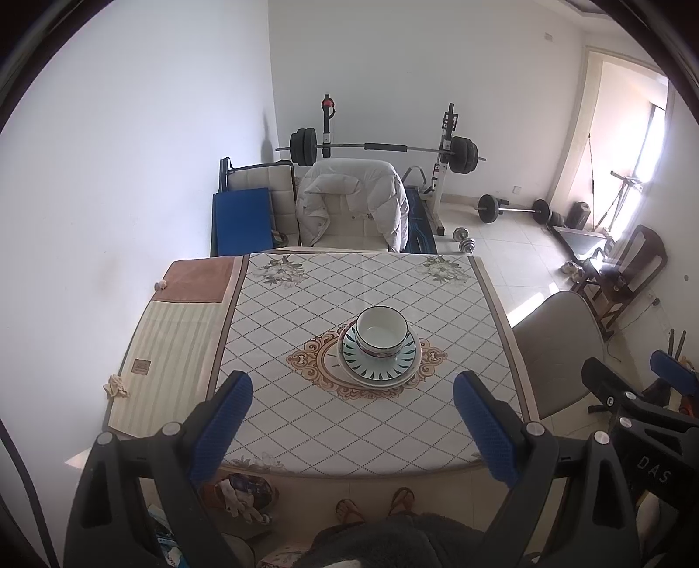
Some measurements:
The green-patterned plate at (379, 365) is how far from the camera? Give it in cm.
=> Approx. 58.5 centimetres
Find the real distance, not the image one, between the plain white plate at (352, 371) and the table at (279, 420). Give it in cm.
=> Approx. 19.1 centimetres
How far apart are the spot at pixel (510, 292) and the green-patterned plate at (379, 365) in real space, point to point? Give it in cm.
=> Approx. 148.9 centimetres
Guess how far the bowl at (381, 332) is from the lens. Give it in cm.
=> Approx. 54.9 centimetres
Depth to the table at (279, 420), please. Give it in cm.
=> Approx. 51.5 centimetres
